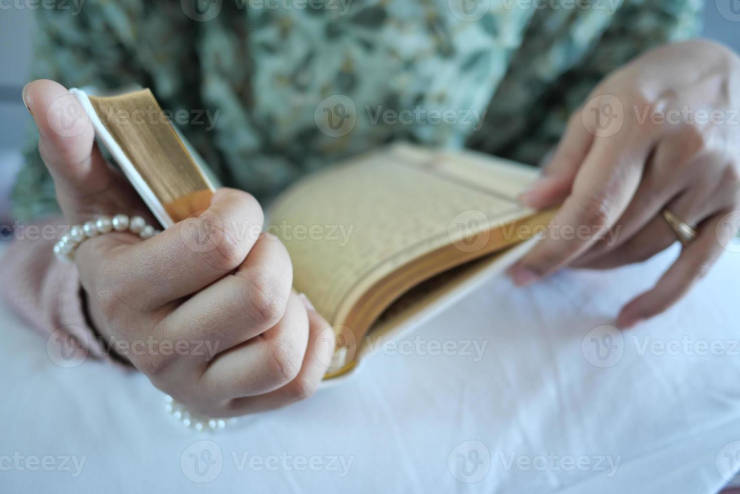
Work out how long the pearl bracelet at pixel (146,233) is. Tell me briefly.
Best guess, 3.1 in.
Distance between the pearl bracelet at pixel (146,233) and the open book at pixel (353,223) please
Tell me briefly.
My estimate is 3.1 in.
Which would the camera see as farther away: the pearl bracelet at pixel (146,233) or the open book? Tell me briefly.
The open book is more distant.
